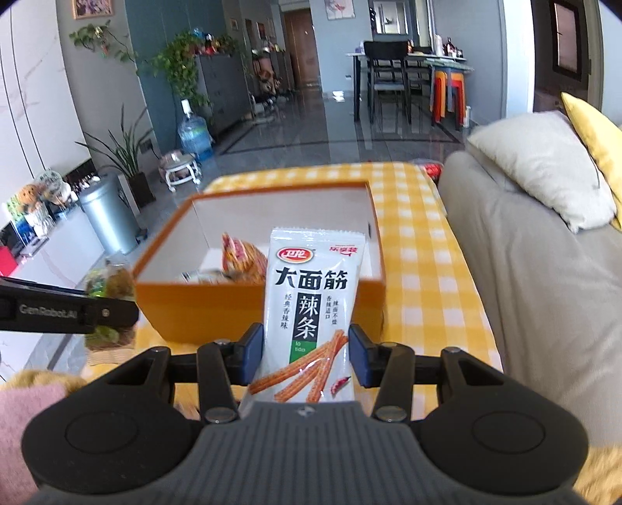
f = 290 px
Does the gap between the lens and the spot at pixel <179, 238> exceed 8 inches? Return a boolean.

True

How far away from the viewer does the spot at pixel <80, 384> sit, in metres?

About 0.264 metres from the camera.

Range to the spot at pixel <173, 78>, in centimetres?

Around 207.9 centimetres.

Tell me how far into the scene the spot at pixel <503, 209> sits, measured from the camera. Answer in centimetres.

Somewhere near 54.1 centimetres.

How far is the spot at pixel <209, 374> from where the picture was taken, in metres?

Roughly 0.074 metres from the viewpoint.

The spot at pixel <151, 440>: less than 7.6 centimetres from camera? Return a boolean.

True

